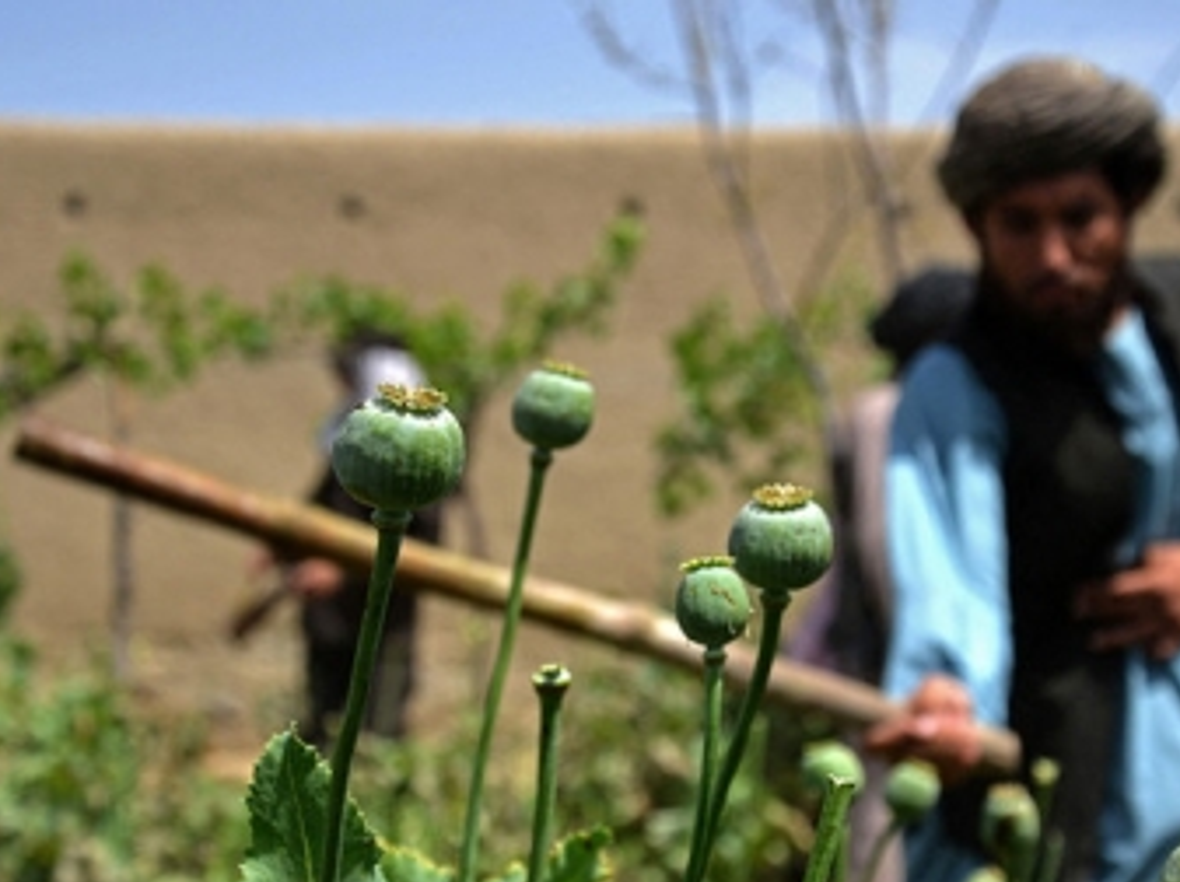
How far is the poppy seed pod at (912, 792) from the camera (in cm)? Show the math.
Edges: (911, 759), (911, 825)
True size ≈ 2.8 cm
Size in pixels = 825 − 759 = 66 px
Focal length ≈ 1900 px
Distance = focal length × true size / size in pixels = 1900 × 2.8 / 66 = 80.6 cm
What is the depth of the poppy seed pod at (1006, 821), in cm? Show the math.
Edges: (1006, 782), (1006, 861)
True size ≈ 3.1 cm
Size in pixels = 861 − 782 = 79 px
Distance = focal length × true size / size in pixels = 1900 × 3.1 / 79 = 74.6 cm
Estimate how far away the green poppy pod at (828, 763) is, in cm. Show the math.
Edges: (800, 765), (862, 766)
True size ≈ 2.7 cm
Size in pixels = √((862 − 800)² + (766 − 765)²) = 62 px
Distance = focal length × true size / size in pixels = 1900 × 2.7 / 62 = 82.7 cm
